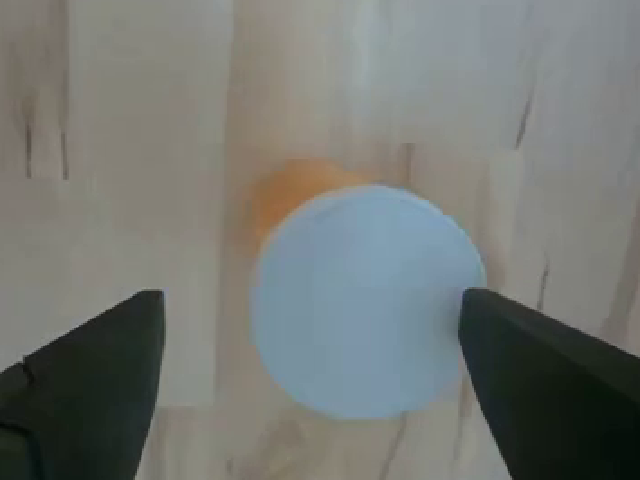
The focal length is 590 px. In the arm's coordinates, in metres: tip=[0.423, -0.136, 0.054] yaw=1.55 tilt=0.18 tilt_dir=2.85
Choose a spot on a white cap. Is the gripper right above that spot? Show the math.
White cap: at (370, 264)
Spot straight below the gripper: (313, 310)
Gap right in the image ≈ 0.006 m
Gap up in the image ≈ 0.014 m
Image right, in the arm's axes = (cos(yaw), sin(yaw)) = (cos(1.55), sin(1.55)) = (0.021, 1.000)
Image up, in the arm's axes = (-sin(yaw), cos(yaw)) = (-1.000, 0.021)
Move = gap right × image right + gap up × image up = 0.006 × (0.021, 1.000) + 0.014 × (-1.000, 0.021) = (-0.014, 0.006) m
New position = tip + move = (0.423, -0.136) + (-0.014, 0.006) = (0.409, -0.130) m
Distance to move = √((-0.014)² + 0.006²) = 0.015 m
Lined up (within 0.02 m)? 0.015 < 0.02, so yes
